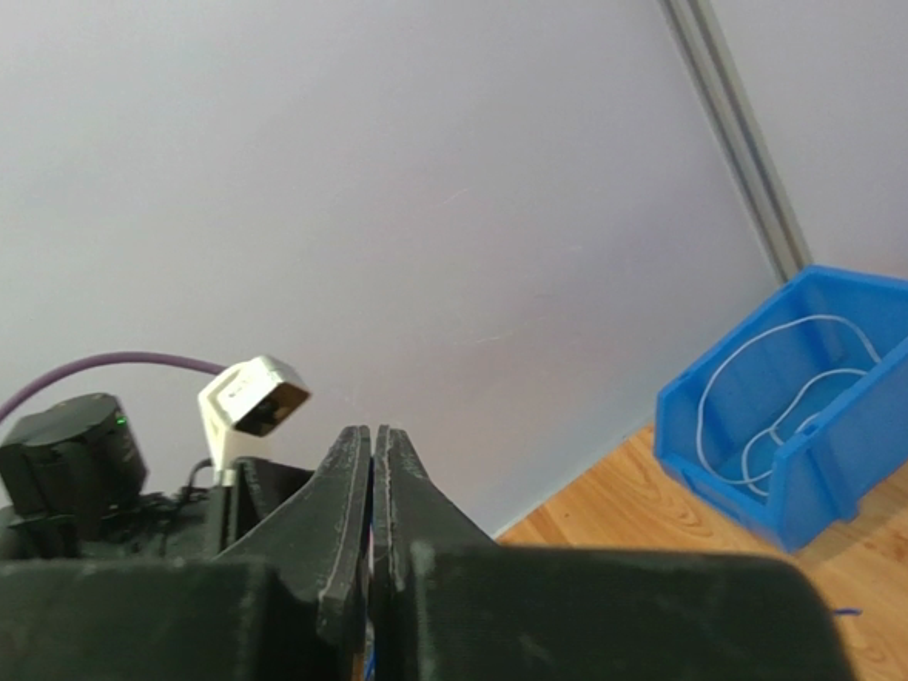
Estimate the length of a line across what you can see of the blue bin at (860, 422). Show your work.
Real size: about 18.0 cm
Edges: (758, 309), (894, 469)
Size in the image = sqrt((894 - 758)^2 + (469 - 309)^2) = 210 px
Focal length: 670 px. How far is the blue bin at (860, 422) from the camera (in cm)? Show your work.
Depth = focal length * real size / size in the image = 670 * 18.0 / 210 = 57.4 cm
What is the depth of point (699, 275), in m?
0.804
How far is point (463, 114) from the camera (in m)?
0.682
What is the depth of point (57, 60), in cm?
59.3
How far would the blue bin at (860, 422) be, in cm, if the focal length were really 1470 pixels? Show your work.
Depth = focal length * real size / size in the image = 1470 * 18.0 / 210 = 126.0 cm
